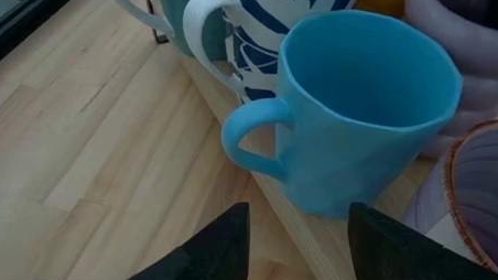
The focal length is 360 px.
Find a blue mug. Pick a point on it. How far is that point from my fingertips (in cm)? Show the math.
Where the fingertips would meet: at (305, 222), depth ≈ 11.0 cm
Blue mug: at (364, 105), depth ≈ 22.2 cm
Forward = object depth - fingertip depth = 22.2 - 11.0 = 11.2 cm
Right of the fingertips ≈ 4.7 cm
Down from the fingertips ≈ -5.3 cm
Straight-line distance = √(forward² + right² + down²) = √(11.2² + 4.7² + (-5.3)²) = 13.3 cm
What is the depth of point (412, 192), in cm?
23.7
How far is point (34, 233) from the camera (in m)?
0.24
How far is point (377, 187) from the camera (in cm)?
19.1
